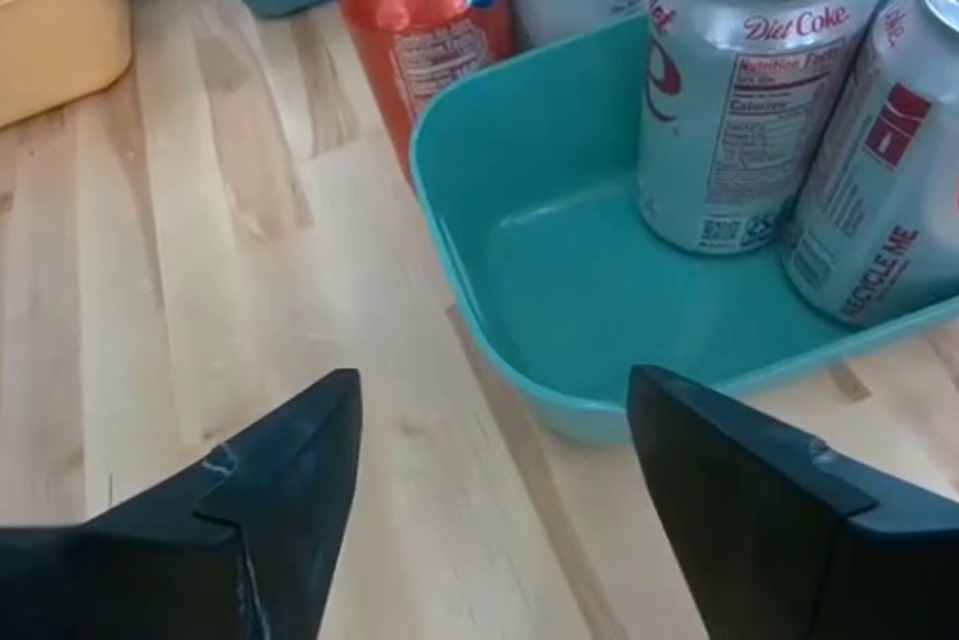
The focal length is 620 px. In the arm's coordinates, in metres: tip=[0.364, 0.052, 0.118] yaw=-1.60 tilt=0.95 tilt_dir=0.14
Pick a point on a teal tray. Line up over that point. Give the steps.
Teal tray: at (551, 318)
Where the gripper would land: (567, 547)
Offset right in the picture ≈ 0.001 m
Offset up in the picture ≈ 0.092 m
Picture right, in the arm's axes = (cos(yaw), sin(yaw)) = (cos(-1.60), sin(-1.60)) = (-0.029, -1.000)
Picture up, in the arm's axes = (-sin(yaw), cos(yaw)) = (1.000, -0.029)
Move = offset right × picture right + offset up × picture up = 0.001 × (-0.029, -1.000) + 0.092 × (1.000, -0.029) = (0.092, -0.004) m
Target = tip + move = (0.364, 0.052) + (0.092, -0.004) = (0.456, 0.048) m
Length of the move = √(0.092² + (-0.004)²) = 0.092 m
Already lined up (within 0.02 m)? 0.092 ≥ 0.02, so no
